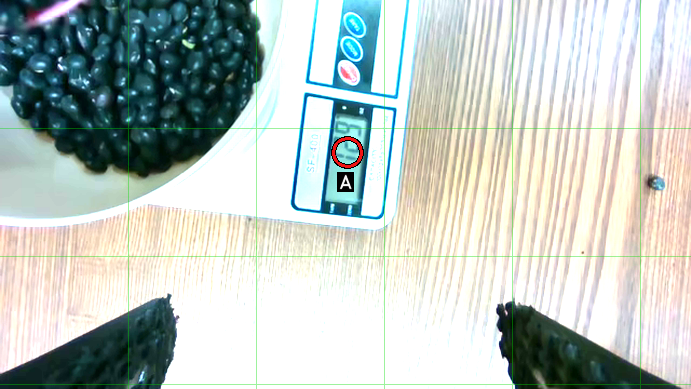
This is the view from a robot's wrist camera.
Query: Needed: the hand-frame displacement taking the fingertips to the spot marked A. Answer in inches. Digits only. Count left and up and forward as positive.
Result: [0.0, 0.2, 4.9]
